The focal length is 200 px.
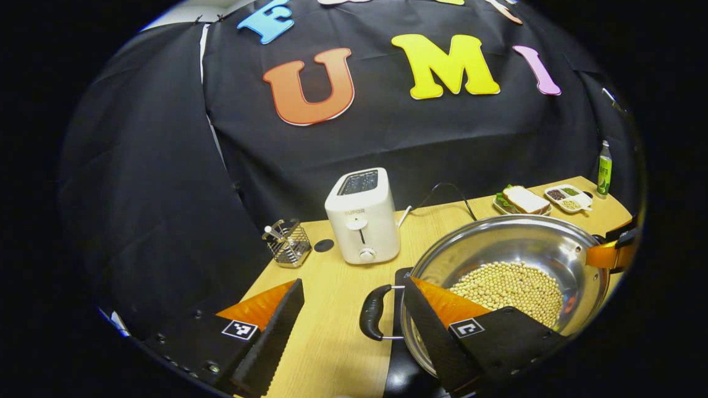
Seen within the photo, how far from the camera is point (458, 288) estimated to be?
0.216 metres

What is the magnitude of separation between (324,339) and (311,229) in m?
0.384

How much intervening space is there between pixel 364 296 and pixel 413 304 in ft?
0.715

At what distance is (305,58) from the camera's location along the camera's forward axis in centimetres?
48.0

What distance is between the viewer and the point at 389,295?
0.282 metres

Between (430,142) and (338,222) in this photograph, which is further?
(430,142)

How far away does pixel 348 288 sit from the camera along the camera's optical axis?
0.328m

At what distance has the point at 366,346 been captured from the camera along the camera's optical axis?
7.92 inches

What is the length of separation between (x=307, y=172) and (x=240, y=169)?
0.264m

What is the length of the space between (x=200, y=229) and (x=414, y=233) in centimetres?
63.3

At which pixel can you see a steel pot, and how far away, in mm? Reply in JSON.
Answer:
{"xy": [519, 245], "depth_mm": 215}

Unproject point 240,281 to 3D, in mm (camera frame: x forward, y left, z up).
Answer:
(573, 412, -340)

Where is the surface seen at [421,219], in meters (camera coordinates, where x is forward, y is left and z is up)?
(0.503, -0.179, -0.063)

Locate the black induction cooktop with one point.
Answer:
[403,377]

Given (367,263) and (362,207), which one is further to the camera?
(367,263)

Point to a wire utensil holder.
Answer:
(286, 241)

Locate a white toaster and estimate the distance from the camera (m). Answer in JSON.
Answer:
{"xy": [362, 217], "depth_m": 0.331}

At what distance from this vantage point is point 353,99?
1.747 feet

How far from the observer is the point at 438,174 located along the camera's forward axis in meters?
0.590

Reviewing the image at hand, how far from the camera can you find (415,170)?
0.596m

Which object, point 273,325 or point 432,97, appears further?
point 432,97
